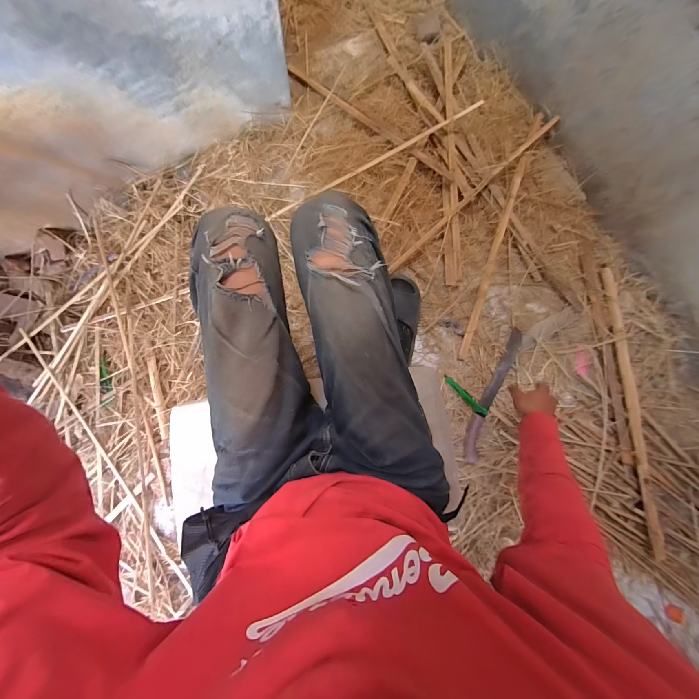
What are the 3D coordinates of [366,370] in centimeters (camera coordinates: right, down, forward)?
(2.4, 3.0, 43.4)

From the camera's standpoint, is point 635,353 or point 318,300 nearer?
point 318,300

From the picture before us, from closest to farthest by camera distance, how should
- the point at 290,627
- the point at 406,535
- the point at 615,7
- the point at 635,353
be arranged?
the point at 290,627
the point at 406,535
the point at 615,7
the point at 635,353

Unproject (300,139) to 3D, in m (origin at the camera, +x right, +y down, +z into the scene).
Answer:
(-0.150, -0.646, 0.955)

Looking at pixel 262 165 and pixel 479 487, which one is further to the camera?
pixel 262 165

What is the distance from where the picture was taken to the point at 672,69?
0.728 m

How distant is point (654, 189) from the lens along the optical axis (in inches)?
34.59

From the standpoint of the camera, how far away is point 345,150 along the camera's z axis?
0.944 metres

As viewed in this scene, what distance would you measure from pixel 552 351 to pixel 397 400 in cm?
71.5

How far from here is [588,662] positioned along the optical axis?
217 mm

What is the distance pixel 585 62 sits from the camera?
85.2cm

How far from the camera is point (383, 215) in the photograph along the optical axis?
90.6cm

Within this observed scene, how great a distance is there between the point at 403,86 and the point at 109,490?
4.805ft

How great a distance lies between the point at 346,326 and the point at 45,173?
88.3 cm

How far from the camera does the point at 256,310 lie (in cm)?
43.1

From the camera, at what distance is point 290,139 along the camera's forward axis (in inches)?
37.44

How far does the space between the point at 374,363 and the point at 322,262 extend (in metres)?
0.154

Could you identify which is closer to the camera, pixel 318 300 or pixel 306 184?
pixel 318 300

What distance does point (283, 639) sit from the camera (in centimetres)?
26.4

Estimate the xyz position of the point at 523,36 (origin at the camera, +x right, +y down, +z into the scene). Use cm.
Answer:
(52.7, -95.3, 94.2)

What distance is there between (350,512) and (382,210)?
0.829 m

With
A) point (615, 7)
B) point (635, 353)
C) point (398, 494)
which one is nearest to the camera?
point (398, 494)

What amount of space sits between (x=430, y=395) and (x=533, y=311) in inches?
21.34
